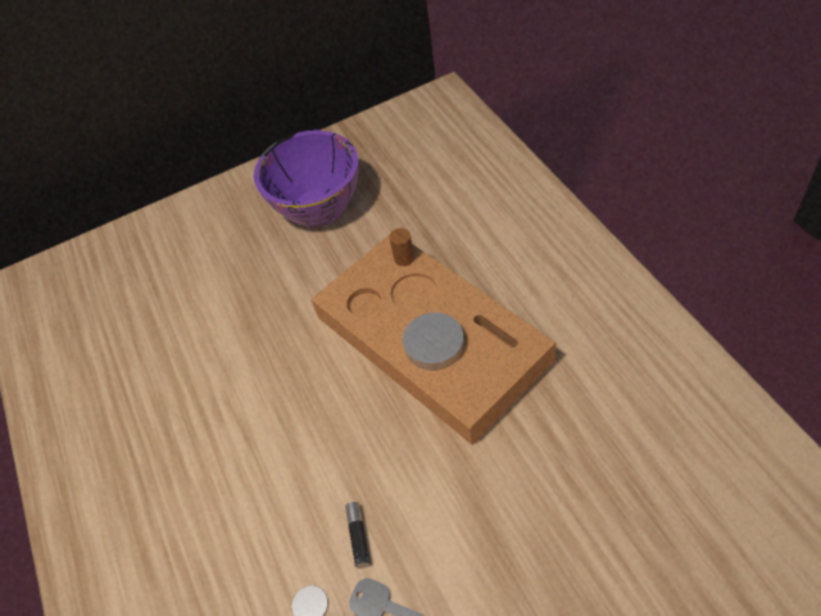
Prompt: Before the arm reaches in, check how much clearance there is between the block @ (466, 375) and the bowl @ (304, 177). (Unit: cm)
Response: Approx. 5.5 cm

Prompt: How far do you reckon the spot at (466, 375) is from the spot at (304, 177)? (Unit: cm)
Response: Approx. 28.1 cm

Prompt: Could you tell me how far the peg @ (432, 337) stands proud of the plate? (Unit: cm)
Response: Approx. 1.1 cm

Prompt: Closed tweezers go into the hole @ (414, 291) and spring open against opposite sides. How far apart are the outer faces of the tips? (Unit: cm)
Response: Approx. 3.8 cm

